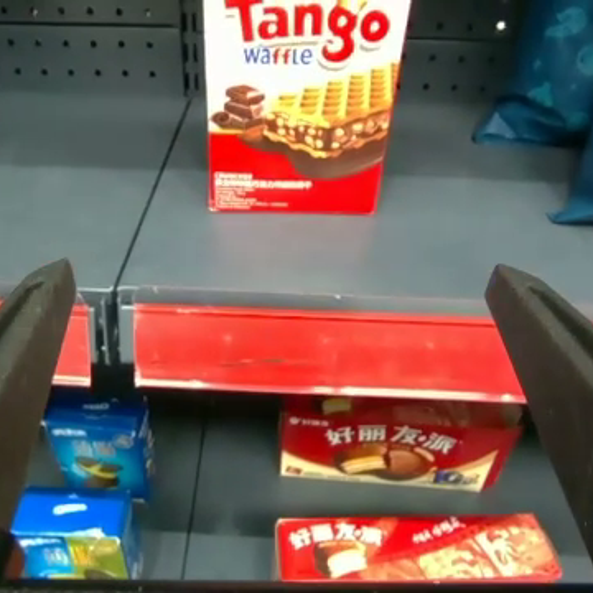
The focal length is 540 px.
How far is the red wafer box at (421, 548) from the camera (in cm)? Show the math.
Physical size ≈ 25.8 cm
Opposite edges: (277, 548), (552, 548)
Apparent size = 552 - 277 = 275 px
Depth = focal length × physical size / apparent size = 540 × 25.8 / 275 = 50.7 cm
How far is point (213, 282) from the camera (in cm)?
27.8
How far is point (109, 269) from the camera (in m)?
0.286
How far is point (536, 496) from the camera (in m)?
0.669
